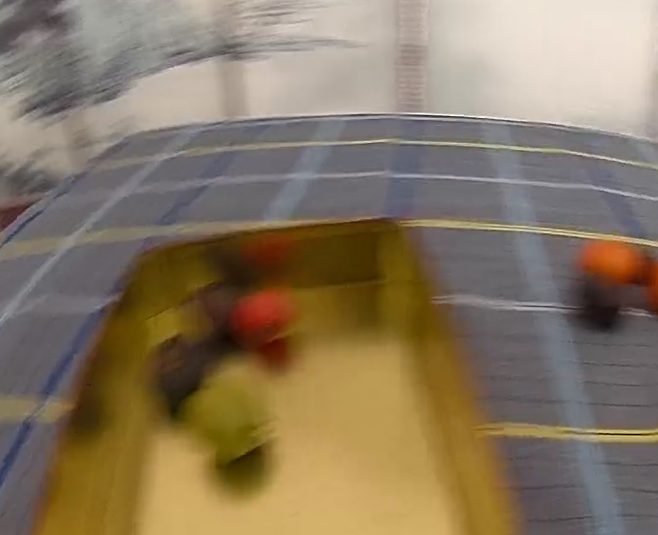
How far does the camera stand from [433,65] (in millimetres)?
1017

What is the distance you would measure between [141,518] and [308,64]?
1101mm

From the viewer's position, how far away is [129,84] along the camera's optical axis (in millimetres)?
1354

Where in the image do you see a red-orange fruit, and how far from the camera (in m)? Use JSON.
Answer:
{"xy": [261, 318], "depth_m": 0.312}

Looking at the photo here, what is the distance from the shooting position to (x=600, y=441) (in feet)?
0.778

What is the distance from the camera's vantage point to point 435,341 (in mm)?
271

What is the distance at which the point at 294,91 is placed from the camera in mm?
1222

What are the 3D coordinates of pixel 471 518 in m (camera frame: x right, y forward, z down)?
(0.060, 0.206, 0.104)

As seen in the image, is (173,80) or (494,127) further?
(173,80)

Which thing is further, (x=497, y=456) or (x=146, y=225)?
(x=146, y=225)

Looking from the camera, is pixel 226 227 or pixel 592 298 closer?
pixel 592 298

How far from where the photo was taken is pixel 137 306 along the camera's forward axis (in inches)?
12.87

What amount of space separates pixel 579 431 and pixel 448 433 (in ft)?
0.229

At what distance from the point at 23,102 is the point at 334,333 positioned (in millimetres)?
1530

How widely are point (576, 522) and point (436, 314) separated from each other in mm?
120

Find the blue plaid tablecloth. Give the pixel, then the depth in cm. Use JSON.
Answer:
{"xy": [652, 510], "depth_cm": 19.7}

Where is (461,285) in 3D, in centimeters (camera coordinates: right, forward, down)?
(8.9, 36.4, 1.1)

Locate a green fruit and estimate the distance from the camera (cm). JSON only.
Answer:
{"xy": [231, 412], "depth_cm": 24.0}

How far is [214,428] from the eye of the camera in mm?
237

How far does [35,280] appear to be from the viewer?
0.441 meters
